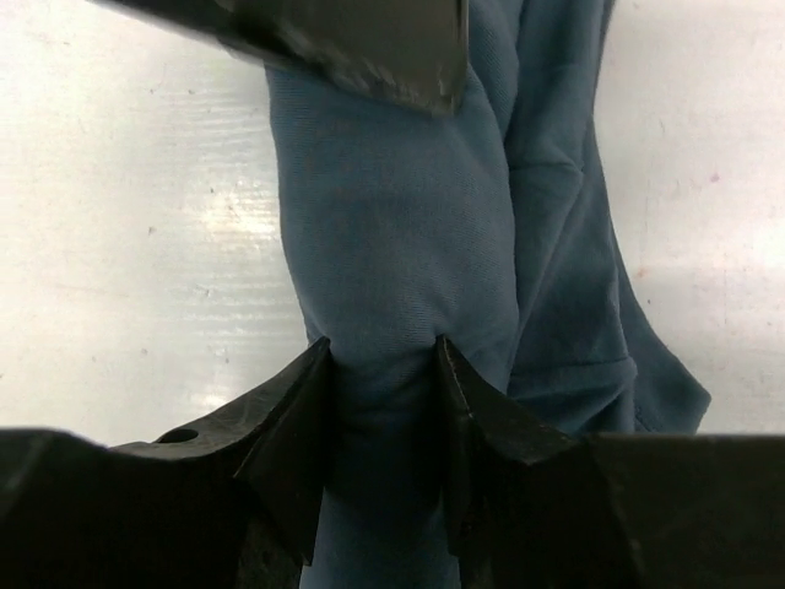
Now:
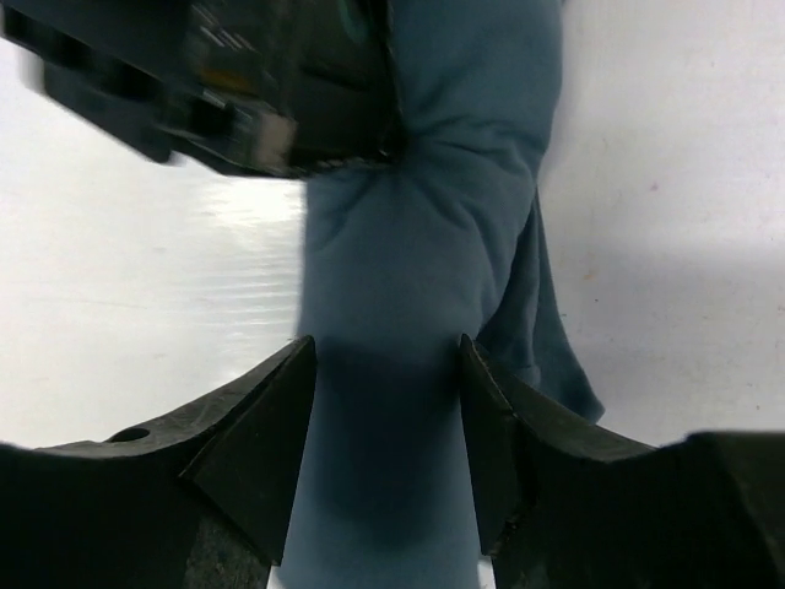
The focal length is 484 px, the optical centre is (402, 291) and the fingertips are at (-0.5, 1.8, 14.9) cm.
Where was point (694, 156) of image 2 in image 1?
[759, 146]
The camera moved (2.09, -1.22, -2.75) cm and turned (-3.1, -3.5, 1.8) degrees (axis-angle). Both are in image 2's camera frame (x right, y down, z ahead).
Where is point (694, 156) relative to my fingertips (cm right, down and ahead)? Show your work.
Match in image 1: (759, 146)
Lens distortion: small
Without the rotation = (759, 146) rotated by (3.1, 3.5, -1.8) degrees = (809, 96)
Shift in x = 809 - 694 = 115 px
Pixels from centre = 809 - 402 = 407 px
Depth = (focal length * move right - pixels from centre * move ahead) / shift = (484 * 2.09 - 407 * (-2.75)) / 115 = (1011.56 - (-1119.25)) / 115 = 2130.81 / 115 = 18.5 cm
Right of the camera: about 11.3 cm
Down from the camera: about -5.3 cm
From the fingertips = (right, down, depth) - fingertips = (11.3, -5.3, 18.5) - (-0.5, 1.8, 14.9) = (11.8, -7.1, 3.6) cm
Between the fingers? no
